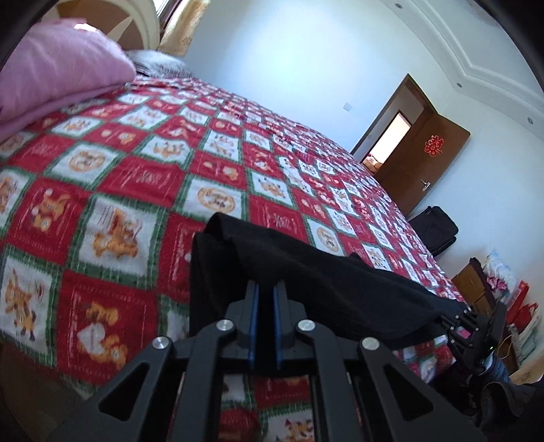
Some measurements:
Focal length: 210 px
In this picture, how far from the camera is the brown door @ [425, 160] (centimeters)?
approximately 212.1 centimeters

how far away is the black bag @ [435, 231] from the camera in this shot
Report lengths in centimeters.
approximately 183.8 centimeters

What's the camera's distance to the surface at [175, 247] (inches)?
approximately 7.4 inches

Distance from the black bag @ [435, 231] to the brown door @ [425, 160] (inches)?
approximately 41.3 inches

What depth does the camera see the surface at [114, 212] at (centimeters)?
approximately 16.8 centimeters

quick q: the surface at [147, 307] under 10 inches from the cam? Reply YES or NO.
YES

